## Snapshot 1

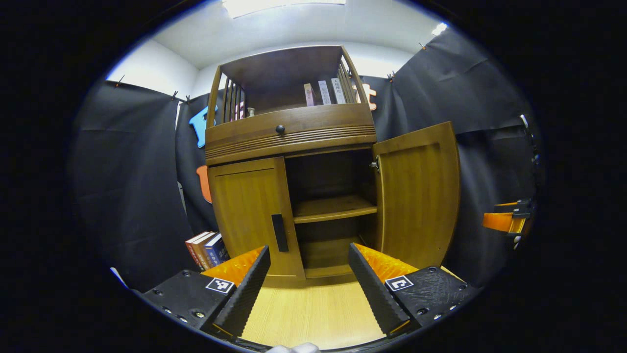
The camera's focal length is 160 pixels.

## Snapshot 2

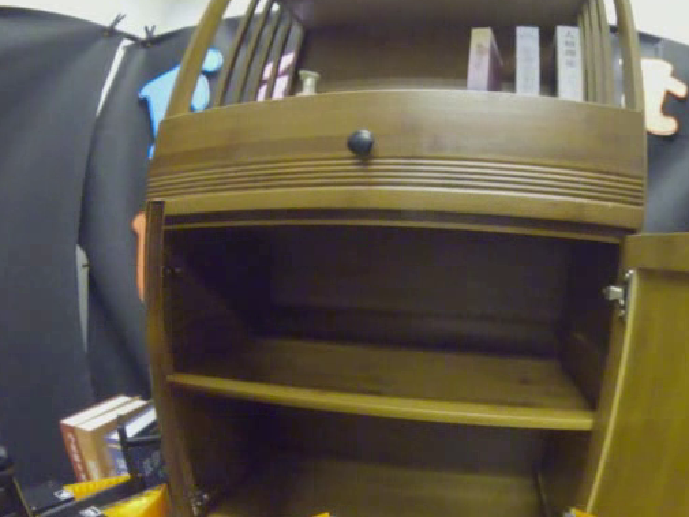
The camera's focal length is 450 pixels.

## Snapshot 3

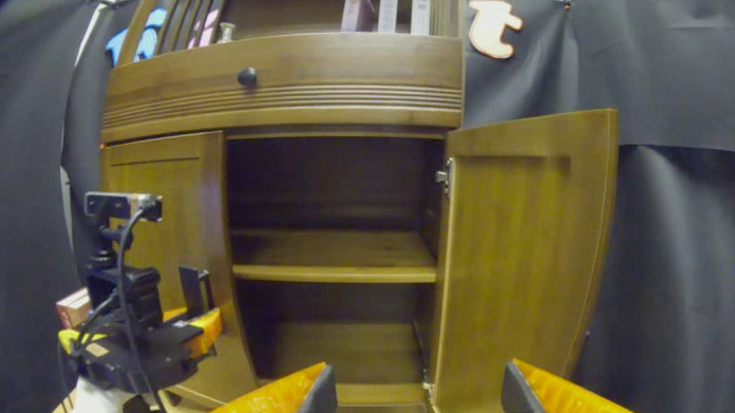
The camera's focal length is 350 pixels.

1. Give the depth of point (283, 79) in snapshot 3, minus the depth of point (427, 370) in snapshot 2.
-16.1 cm
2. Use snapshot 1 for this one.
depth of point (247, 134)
42.9 cm
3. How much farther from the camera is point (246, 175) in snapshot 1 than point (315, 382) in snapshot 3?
30.9 cm
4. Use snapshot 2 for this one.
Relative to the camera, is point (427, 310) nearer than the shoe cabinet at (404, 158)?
no
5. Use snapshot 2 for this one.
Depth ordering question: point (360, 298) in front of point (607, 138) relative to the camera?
no
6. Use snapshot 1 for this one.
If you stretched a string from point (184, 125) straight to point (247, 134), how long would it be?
92.4 cm
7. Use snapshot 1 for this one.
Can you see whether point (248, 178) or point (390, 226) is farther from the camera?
point (248, 178)
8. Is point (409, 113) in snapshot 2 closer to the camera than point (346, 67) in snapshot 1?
yes
